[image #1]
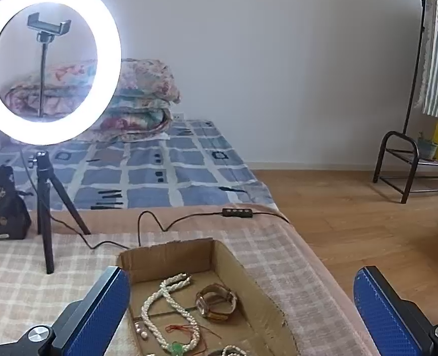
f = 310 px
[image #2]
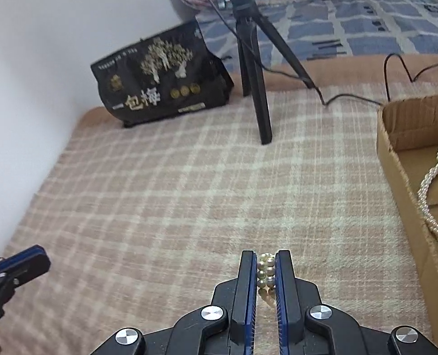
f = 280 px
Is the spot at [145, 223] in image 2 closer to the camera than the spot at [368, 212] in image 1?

yes

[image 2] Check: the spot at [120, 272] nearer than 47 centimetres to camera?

yes

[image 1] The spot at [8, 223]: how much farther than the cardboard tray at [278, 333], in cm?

16.5 centimetres

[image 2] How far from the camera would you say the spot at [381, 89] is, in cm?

33.5 centimetres

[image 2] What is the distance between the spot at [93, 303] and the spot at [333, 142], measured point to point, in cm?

34.0 centimetres

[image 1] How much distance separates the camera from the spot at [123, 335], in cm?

36.8 centimetres

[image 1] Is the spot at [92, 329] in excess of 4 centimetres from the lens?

yes

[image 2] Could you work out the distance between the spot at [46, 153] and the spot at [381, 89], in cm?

67.0 centimetres

